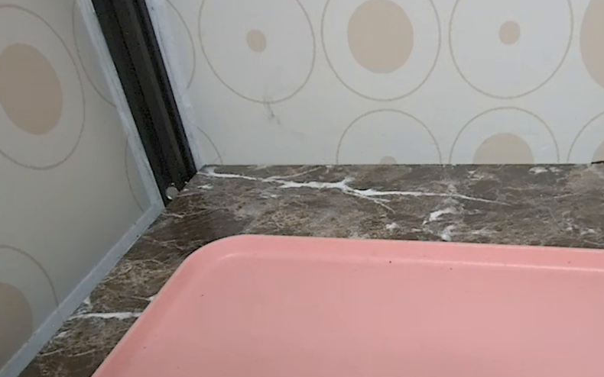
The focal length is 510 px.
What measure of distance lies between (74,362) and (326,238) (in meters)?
0.159

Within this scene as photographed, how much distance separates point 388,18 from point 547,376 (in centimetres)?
31.7

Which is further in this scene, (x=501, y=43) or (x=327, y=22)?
(x=327, y=22)

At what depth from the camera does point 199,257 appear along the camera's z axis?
14.28 inches

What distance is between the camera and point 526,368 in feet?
0.779

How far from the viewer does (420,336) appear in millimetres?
272

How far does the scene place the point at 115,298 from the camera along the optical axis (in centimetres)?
36.1

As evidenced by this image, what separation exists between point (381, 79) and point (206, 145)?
0.190 m

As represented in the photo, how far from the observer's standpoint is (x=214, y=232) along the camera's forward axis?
1.353 feet

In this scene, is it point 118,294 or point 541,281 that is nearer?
point 541,281

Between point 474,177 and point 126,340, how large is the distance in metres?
0.280

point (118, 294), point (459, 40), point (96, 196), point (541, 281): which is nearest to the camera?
point (541, 281)

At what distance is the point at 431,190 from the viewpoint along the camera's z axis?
41.3cm

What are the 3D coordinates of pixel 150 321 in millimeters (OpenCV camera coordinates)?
(-84, 74, 318)

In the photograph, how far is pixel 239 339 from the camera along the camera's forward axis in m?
0.299

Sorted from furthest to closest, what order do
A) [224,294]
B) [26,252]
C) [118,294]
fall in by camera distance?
[26,252], [118,294], [224,294]

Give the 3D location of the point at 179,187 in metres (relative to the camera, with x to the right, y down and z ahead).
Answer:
(-0.114, 0.002, 0.548)

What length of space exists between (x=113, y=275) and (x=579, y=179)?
0.357 metres

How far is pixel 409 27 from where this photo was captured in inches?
17.67

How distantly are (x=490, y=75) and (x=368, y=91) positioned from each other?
0.365 ft

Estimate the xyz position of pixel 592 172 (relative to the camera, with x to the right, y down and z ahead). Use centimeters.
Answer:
(24.3, -1.5, 39.2)

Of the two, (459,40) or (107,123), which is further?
(107,123)

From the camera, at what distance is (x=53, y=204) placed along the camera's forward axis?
0.438m
